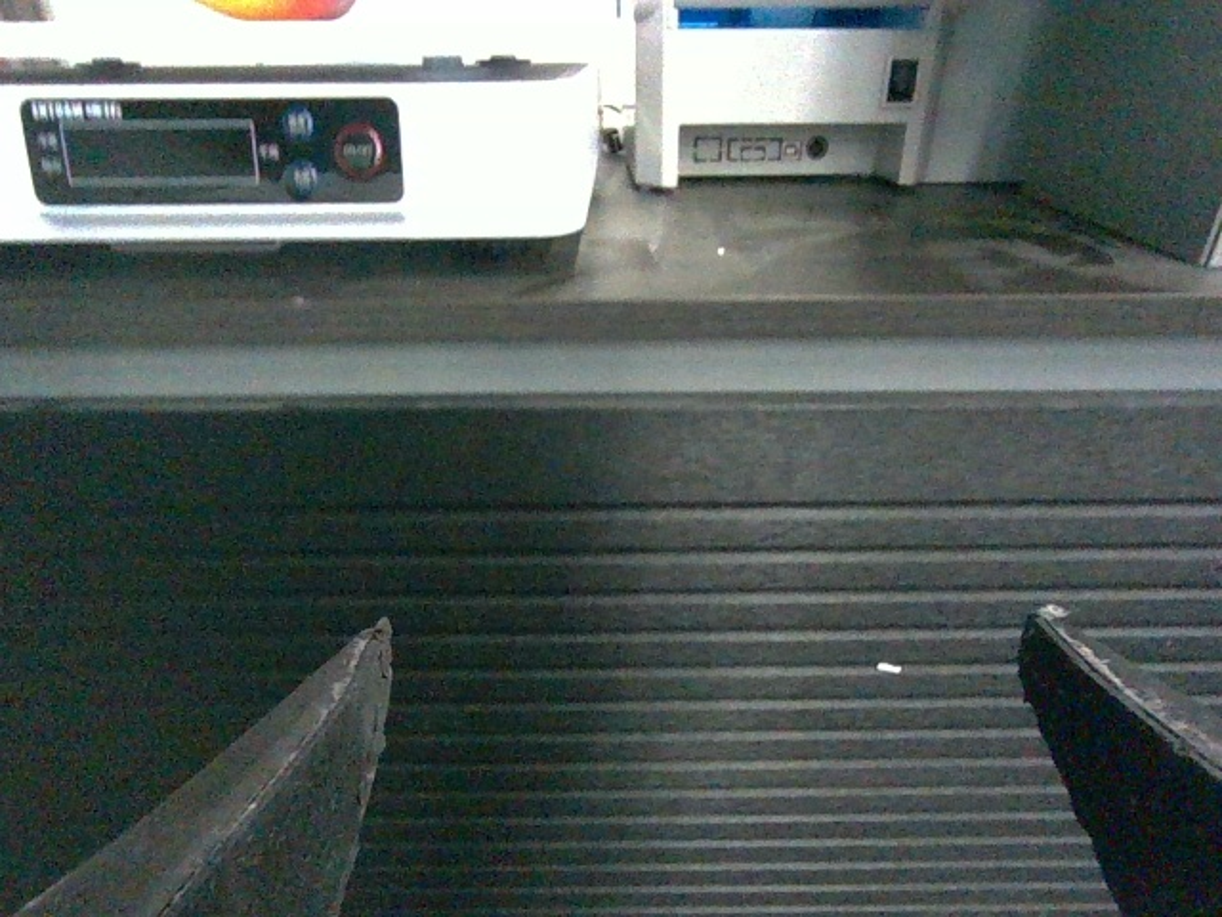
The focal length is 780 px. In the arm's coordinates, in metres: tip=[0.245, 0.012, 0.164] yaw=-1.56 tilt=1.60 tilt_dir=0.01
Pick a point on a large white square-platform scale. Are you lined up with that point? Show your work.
Large white square-platform scale: pixel (289, 161)
Going straight down, the gripper lands at: (688, 754)
Error right in the image: about -0.134 m
Error up in the image: about 0.215 m
Image right, in the arm's axes = (cos(yaw), sin(yaw)) = (cos(-1.56), sin(-1.56)) = (0.011, -1.000)
Image up, in the arm's axes = (-sin(yaw), cos(yaw)) = (1.000, 0.011)
Move = error right * image right + error up * image up = -0.134 * (0.011, -1.000) + 0.215 * (1.000, 0.011) = (0.214, 0.136) m
New position = tip + move = (0.245, 0.012) + (0.214, 0.136) = (0.459, 0.148) m
Length of the move = sqrt(0.214^2 + 0.136^2) = 0.254 m
Lined up (within 0.02 m)? 0.254 >= 0.02, so no
